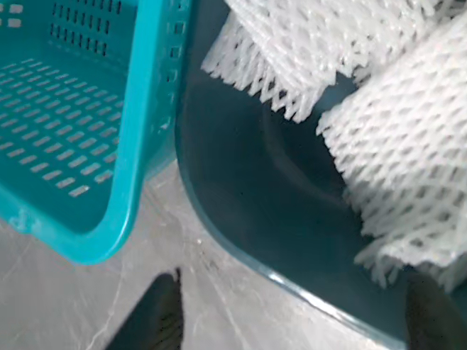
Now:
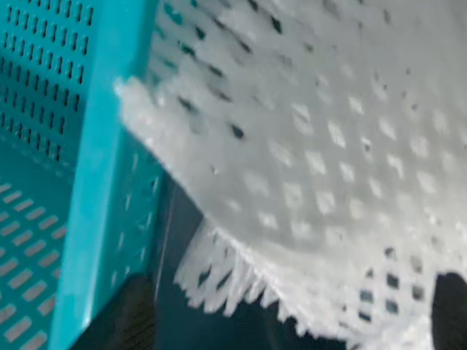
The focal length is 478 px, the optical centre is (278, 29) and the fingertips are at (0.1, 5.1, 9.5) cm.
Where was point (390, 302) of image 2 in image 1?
[341, 73]
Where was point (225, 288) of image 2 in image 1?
[235, 68]
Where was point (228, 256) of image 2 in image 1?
[236, 48]
